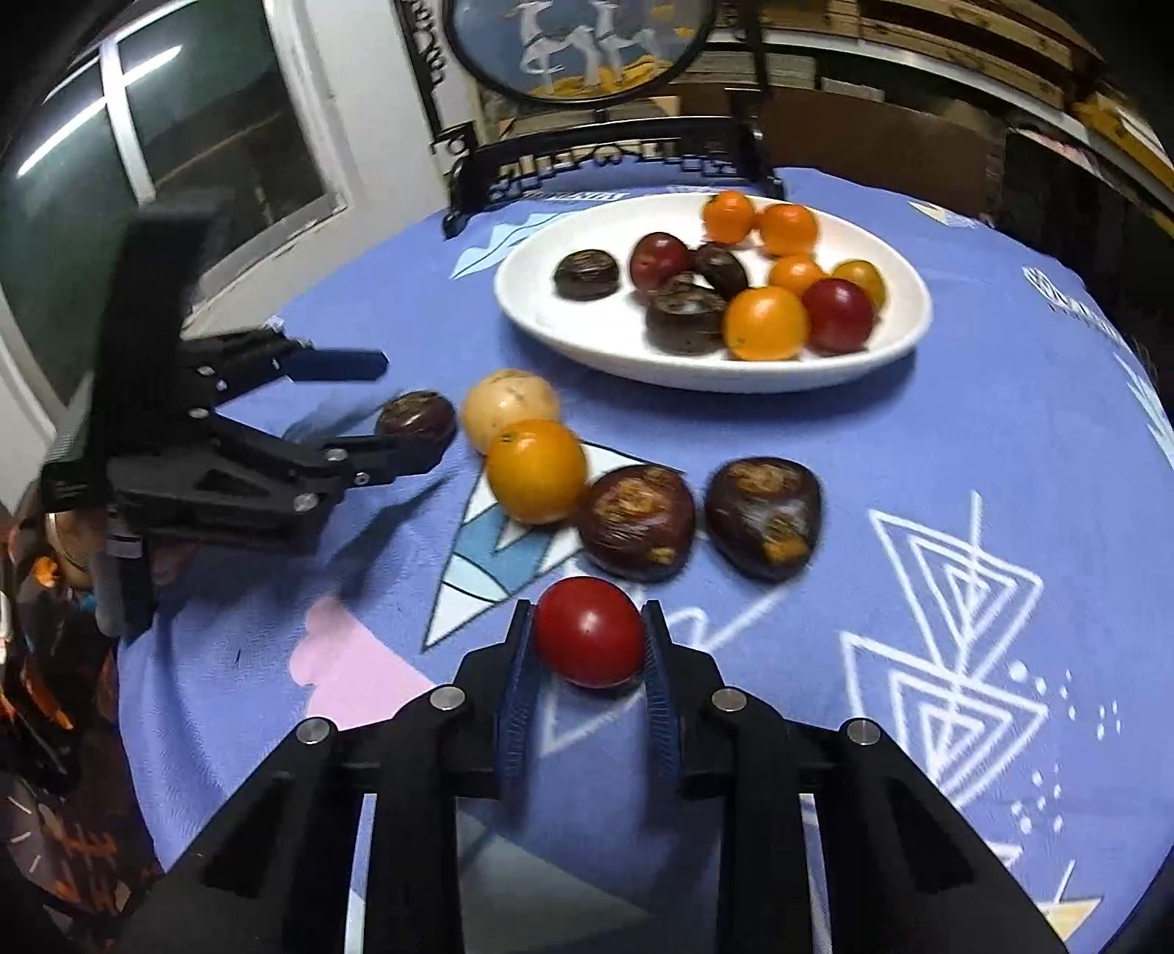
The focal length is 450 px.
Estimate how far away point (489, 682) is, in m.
0.086
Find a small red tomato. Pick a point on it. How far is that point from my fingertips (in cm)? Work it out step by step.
Where the fingertips would meet: at (593, 624), depth ~ 12.9 cm
Small red tomato: at (589, 632), depth ~ 10.6 cm
Ahead = object depth - fingertip depth = 10.6 - 12.9 = -2.3 cm
Right of the fingertips ~ -0.1 cm
Down from the fingertips ~ -0.5 cm
Distance = sqrt(ahead**2 + right**2 + down**2) = sqrt((-2.3)**2 + (-0.1)**2 + (-0.5)**2) = 2.4 cm
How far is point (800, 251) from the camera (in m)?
0.245
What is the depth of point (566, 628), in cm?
10.8
